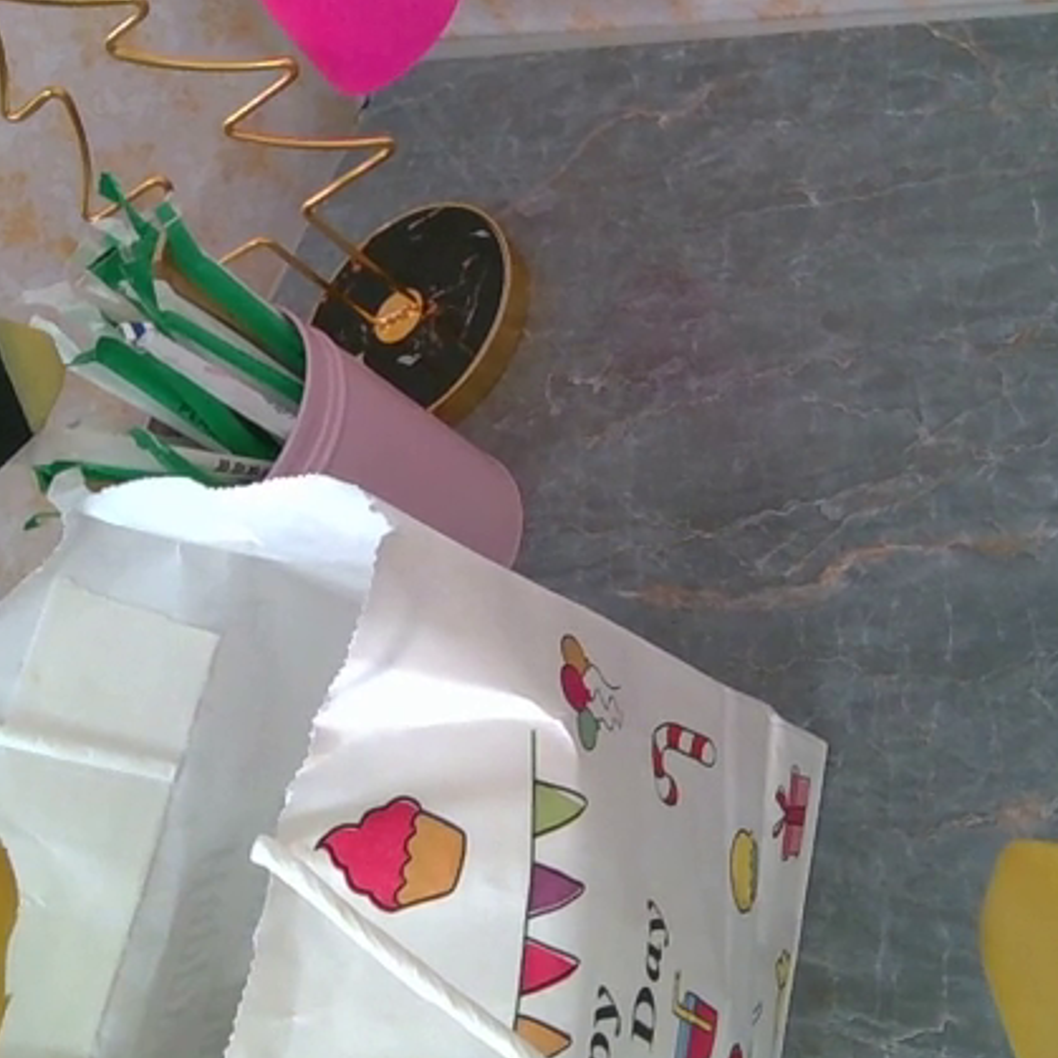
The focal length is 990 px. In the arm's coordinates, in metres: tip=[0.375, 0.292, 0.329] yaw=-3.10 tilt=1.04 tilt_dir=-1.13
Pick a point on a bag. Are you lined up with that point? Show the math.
Bag: at (536, 829)
Going straight down, the gripper lands at: (1014, 978)
Offset right in the image ≈ -0.050 m
Offset up in the image ≈ 0.022 m
Image right, in the arm's axes = (cos(yaw), sin(yaw)) = (cos(-3.10), sin(-3.10)) = (-0.999, -0.042)
Image up, in the arm's axes = (-sin(yaw), cos(yaw)) = (0.042, -0.999)
Move = offset right × image right + offset up × image up = -0.050 × (-0.999, -0.042) + 0.022 × (0.042, -0.999) = (0.051, -0.020) m
Target = tip + move = (0.375, 0.292) + (0.051, -0.020) = (0.426, 0.272) m
Length of the move = √(0.051² + (-0.020)²) = 0.055 m
Lined up (within 0.02 m)? 0.055 ≥ 0.02, so no
